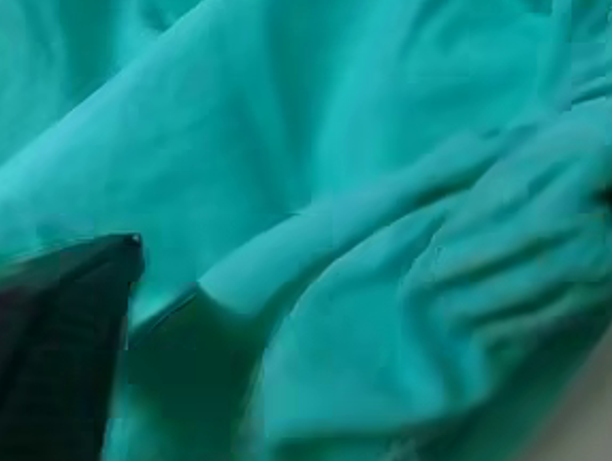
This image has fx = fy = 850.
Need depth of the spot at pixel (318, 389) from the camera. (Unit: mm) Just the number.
80
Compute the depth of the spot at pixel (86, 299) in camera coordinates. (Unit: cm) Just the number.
8.4
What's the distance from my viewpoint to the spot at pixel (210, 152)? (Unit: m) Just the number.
0.117
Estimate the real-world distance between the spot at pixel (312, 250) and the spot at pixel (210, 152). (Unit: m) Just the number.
0.033
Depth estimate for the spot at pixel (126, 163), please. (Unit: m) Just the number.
0.116
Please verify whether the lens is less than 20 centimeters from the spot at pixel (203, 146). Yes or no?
yes
